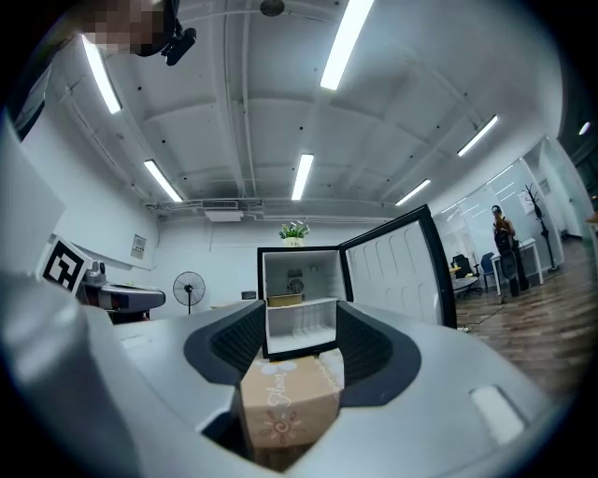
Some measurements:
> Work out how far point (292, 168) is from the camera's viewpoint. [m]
2.6 m.
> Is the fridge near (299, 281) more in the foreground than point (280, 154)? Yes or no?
Yes.
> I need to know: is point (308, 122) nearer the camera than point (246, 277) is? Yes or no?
Yes.
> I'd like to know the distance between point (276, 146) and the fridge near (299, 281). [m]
2.2 m.
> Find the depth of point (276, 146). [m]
2.1 m.
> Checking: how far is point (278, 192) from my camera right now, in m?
3.1 m.
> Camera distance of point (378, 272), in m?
0.5 m.
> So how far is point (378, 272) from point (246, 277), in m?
2.7 m.
